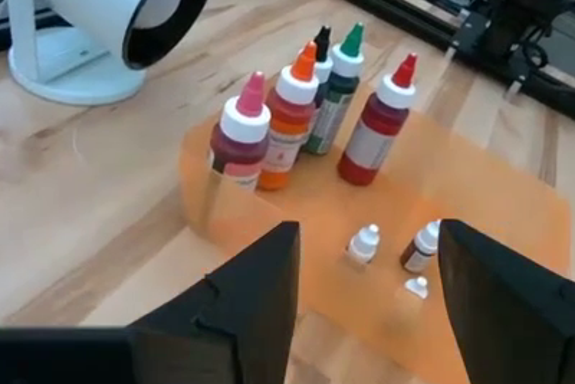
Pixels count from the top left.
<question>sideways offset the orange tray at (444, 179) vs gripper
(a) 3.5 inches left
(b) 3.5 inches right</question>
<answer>b</answer>
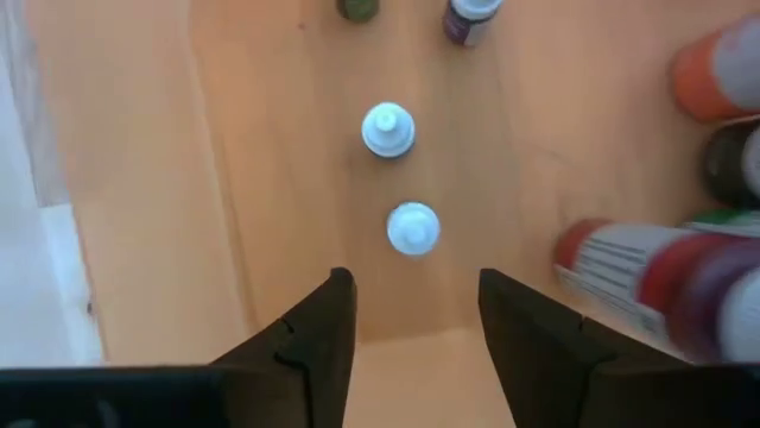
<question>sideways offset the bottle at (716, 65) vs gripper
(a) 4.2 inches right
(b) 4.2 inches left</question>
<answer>a</answer>
